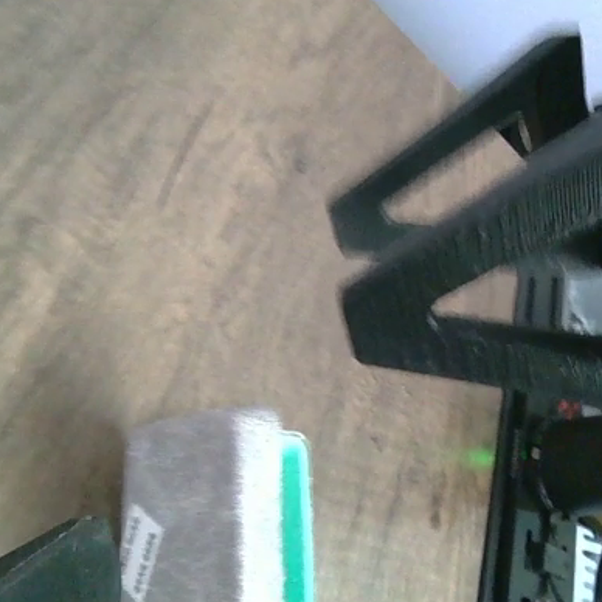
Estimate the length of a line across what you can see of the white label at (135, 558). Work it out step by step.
Real size ≈ 2.7 cm
Edge pixels: (127, 593), (147, 514)
Size in the image = sqrt((147 - 127)^2 + (593 - 514)^2) = 81 px
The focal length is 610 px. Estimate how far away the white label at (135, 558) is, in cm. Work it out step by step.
Depth = focal length * real size / size in the image = 610 * 2.7 / 81 = 20.3 cm
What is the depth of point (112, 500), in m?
0.228
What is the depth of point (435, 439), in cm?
35.8
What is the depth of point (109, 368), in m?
0.238
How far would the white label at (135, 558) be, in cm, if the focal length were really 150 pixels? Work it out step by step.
Depth = focal length * real size / size in the image = 150 * 2.7 / 81 = 5.0 cm
